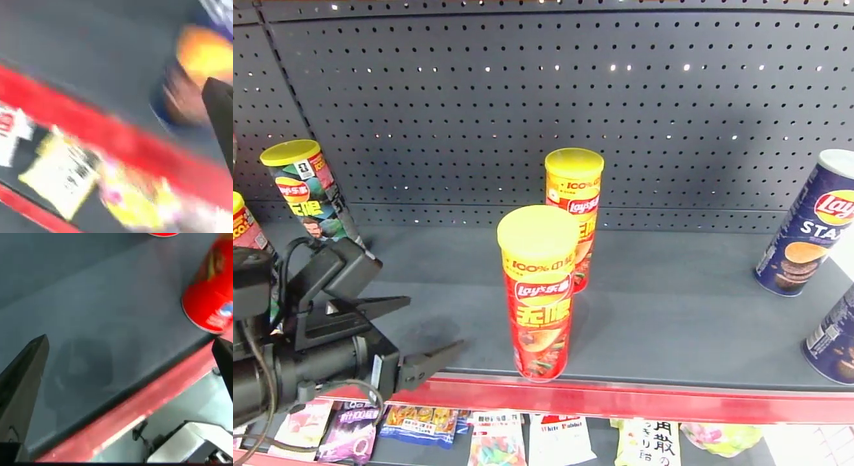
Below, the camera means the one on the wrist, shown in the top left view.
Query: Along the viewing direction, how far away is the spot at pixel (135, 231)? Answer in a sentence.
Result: From where the picture was taken, the spot at pixel (135, 231) is about 639 mm away.
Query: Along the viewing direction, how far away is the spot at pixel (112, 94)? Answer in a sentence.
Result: From where the picture was taken, the spot at pixel (112, 94) is about 286 mm away.
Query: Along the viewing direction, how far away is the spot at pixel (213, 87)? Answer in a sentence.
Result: From where the picture was taken, the spot at pixel (213, 87) is about 125 mm away.
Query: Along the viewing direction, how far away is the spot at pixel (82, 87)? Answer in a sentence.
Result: From where the picture was taken, the spot at pixel (82, 87) is about 285 mm away.
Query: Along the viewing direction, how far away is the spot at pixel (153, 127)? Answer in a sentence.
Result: From where the picture was taken, the spot at pixel (153, 127) is about 275 mm away.
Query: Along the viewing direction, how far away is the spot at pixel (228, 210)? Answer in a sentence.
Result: From where the picture was taken, the spot at pixel (228, 210) is about 287 mm away.
